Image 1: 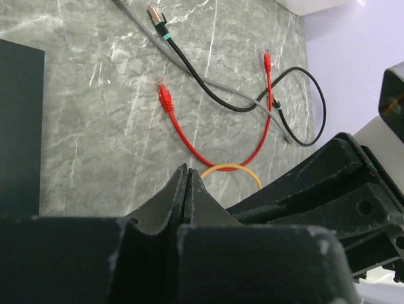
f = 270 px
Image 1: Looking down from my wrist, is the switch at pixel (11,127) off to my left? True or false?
True
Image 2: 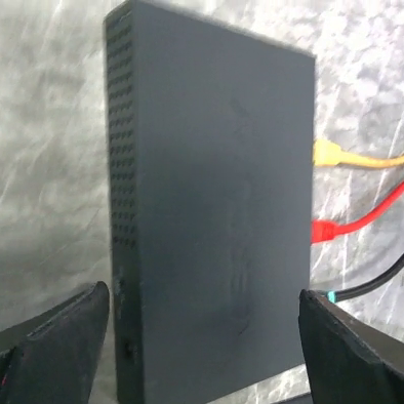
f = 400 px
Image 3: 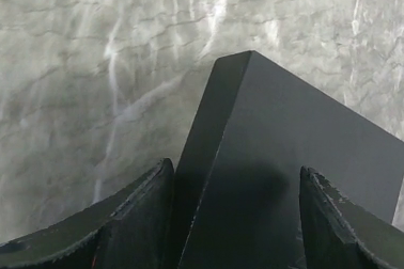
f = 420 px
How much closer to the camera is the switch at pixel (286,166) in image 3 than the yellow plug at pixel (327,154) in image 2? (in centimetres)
7.2 cm
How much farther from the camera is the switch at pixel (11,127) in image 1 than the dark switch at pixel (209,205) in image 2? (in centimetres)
3.4 cm
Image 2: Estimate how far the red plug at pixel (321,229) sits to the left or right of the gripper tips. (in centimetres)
6.3 cm right
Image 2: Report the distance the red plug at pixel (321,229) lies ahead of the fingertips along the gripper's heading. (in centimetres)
7.1 cm
